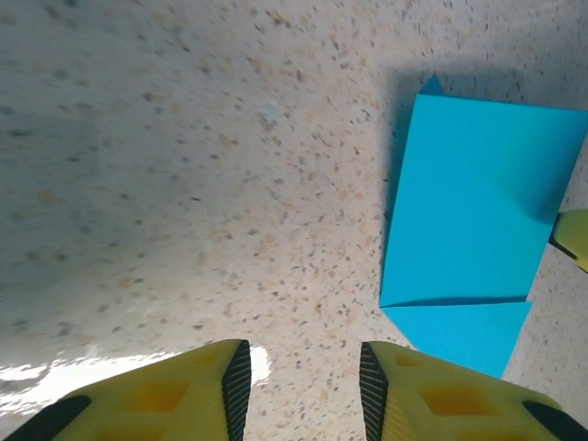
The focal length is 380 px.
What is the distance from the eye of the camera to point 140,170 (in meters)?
0.113

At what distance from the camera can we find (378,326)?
0.181 meters

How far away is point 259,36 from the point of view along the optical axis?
0.126 m

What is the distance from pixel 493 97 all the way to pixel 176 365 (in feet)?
0.684

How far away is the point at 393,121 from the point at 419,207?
0.040 meters

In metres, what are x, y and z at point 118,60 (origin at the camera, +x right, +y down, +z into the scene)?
(-0.049, -0.045, 0.105)

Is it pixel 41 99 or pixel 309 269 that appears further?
pixel 309 269

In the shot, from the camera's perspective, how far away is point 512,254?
0.191 metres

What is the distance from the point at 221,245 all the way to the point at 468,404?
0.291ft

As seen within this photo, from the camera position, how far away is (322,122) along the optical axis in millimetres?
145

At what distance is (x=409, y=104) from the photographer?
16.9 centimetres

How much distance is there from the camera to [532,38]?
21.6cm

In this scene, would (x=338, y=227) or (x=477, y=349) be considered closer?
(x=338, y=227)

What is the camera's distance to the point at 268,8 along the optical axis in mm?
126

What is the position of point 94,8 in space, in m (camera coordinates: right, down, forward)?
(-0.053, -0.057, 0.100)

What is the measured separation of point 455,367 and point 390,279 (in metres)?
0.106

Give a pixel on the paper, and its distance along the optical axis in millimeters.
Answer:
[475,210], 177 millimeters
